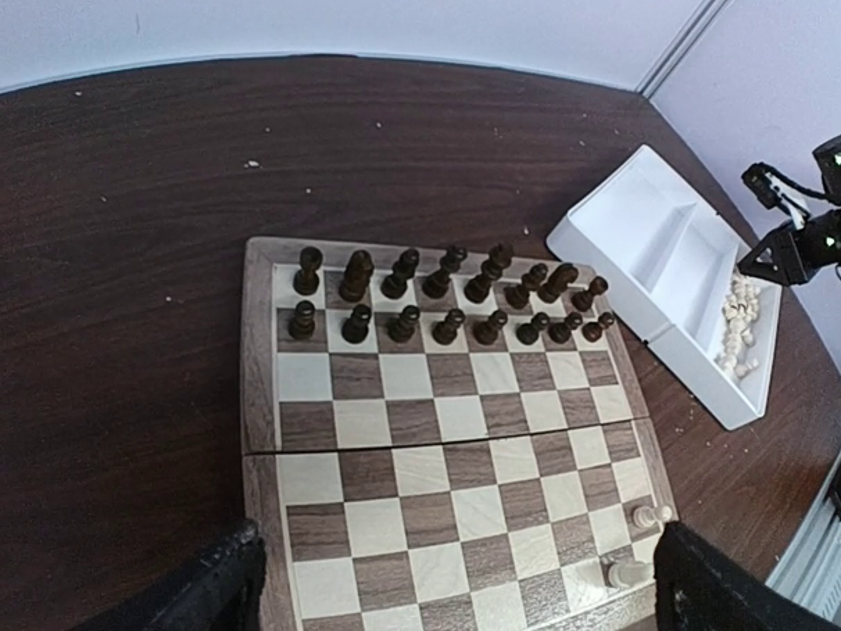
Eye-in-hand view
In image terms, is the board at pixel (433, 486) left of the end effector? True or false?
True.
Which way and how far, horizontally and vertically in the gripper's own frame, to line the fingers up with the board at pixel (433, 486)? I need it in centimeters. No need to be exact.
Move the gripper 2 centimeters left and 11 centimeters down.
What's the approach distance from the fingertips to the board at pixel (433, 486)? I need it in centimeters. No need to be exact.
About 12 centimeters, forward only.
